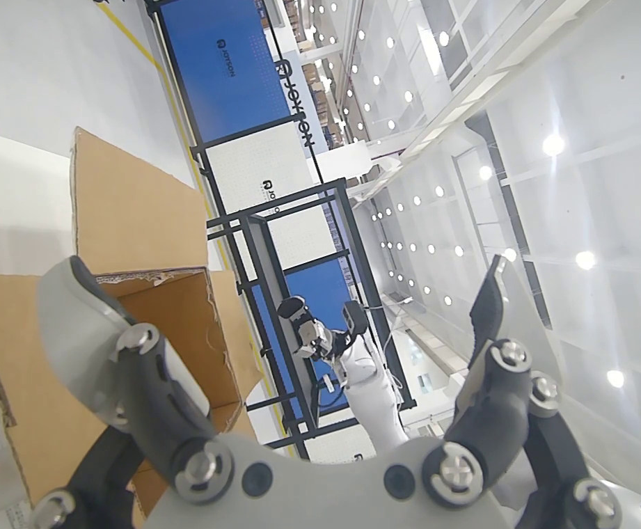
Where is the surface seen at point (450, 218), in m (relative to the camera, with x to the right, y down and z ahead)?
(2.396, -0.836, 6.017)

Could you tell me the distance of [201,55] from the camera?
3085 mm

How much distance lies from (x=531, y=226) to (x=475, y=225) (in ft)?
2.948

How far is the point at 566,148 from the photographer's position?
4.072 meters

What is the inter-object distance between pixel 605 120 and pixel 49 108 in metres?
5.219

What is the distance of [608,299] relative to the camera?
13.402 ft

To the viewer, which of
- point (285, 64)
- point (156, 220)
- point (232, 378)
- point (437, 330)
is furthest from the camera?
point (437, 330)

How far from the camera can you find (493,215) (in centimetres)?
525.3

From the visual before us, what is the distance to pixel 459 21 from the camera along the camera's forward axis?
166.92 inches

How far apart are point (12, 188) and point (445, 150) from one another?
6137 mm

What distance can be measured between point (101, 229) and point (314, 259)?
3034 millimetres

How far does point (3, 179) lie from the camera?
1.280ft

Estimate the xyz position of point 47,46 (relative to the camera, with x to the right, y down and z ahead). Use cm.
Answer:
(-130.3, -103.1, 146.8)

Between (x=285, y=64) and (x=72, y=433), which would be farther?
(x=285, y=64)

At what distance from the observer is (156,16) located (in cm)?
306.1

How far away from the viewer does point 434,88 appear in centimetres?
491.2

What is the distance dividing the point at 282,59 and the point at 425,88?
2875 millimetres

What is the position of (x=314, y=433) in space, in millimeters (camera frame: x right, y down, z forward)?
(-18, 564, 1135)

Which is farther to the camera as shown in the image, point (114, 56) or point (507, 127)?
point (507, 127)

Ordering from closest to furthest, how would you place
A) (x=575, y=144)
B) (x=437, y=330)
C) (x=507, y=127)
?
(x=575, y=144)
(x=507, y=127)
(x=437, y=330)

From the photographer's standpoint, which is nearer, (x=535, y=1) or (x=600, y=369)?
(x=535, y=1)

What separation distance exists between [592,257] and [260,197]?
4245mm

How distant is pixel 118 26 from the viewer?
230.5cm
